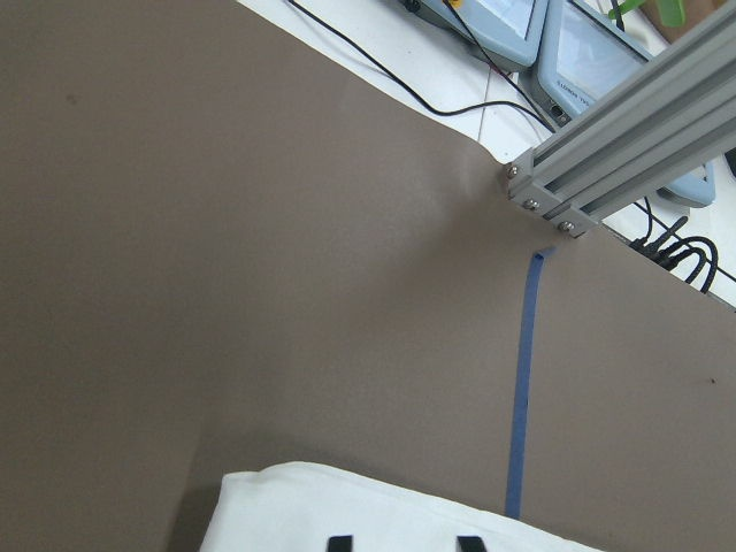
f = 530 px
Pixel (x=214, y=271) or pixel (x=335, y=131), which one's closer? pixel (x=214, y=271)
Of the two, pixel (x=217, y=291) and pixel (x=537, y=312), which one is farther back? pixel (x=537, y=312)
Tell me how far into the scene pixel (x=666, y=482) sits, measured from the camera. roughly 13.5 inches
